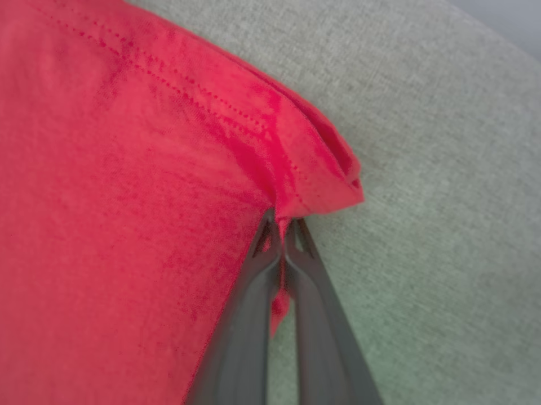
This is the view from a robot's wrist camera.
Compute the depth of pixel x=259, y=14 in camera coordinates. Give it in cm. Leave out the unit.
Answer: 9.0
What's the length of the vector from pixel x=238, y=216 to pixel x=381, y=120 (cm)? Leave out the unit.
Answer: 6.0
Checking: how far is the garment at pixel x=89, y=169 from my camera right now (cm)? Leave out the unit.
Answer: 9.7
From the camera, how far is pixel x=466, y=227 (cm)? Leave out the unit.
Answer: 9.9
